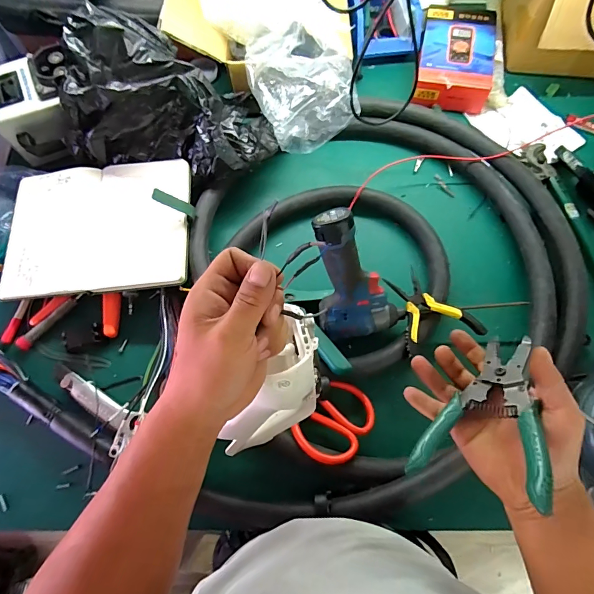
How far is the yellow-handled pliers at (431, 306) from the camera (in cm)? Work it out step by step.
Edges: (383, 278), (411, 357)
Actual size across the view ≈ 12.0 cm
Size in the image = √((411 - 383)² + (357 - 278)²) = 84 px
Focal length ≈ 380 px
Depth = focal length · actual size / size in the image = 380 · 12.0 / 84 = 54.3 cm
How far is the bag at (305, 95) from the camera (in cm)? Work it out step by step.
Edges: (297, 21), (297, 153)
Actual size across the view ≈ 21.7 cm
Size in the image = 153 - 21 = 132 px
Depth = focal length · actual size / size in the image = 380 · 21.7 / 132 = 62.5 cm
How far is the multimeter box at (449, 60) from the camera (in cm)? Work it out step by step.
Edges: (465, 5), (448, 111)
Actual size across the view ≈ 20.2 cm
Size in the image = √((465 - 448)² + (111 - 5)²) = 107 px
Depth = focal length · actual size / size in the image = 380 · 20.2 / 107 = 71.7 cm
